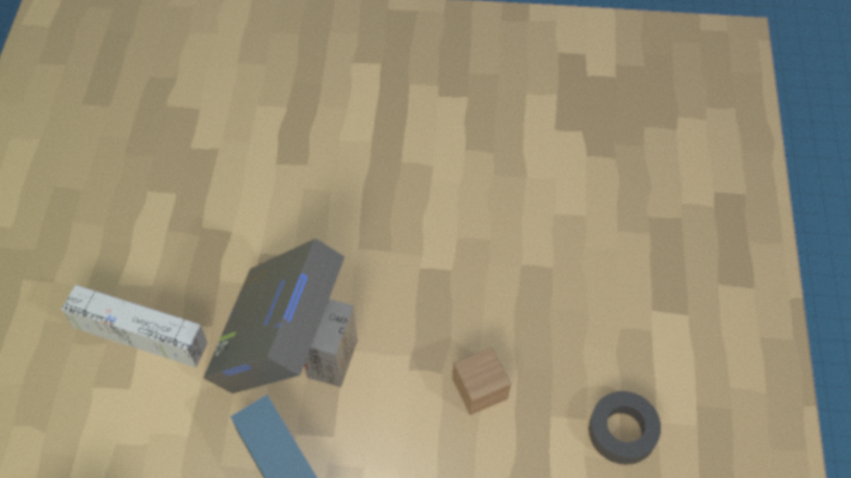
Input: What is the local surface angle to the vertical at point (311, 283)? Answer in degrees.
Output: 52
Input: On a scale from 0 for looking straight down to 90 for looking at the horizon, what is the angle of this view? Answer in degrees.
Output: 30
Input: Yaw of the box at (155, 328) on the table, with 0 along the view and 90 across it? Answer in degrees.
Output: 72
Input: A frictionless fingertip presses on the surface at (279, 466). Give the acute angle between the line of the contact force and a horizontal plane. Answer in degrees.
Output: 90
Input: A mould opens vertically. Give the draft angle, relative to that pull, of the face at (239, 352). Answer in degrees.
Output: 38
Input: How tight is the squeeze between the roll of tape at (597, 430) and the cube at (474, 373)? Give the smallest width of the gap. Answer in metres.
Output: 0.07
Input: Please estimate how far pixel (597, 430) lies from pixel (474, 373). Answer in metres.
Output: 0.11
